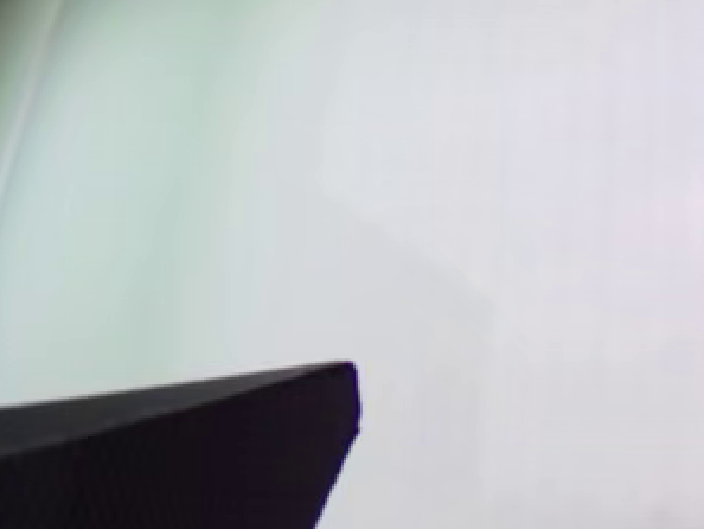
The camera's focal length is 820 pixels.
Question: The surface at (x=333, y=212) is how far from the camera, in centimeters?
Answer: Roughly 89.3 cm.

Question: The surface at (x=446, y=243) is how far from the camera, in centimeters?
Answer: Roughly 79.2 cm.

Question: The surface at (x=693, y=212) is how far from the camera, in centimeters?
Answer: Roughly 65.5 cm.

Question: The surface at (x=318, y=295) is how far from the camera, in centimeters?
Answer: Roughly 86.5 cm.

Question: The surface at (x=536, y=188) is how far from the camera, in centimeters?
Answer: Roughly 75.5 cm.

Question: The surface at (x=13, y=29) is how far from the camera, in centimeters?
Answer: Roughly 163.4 cm.

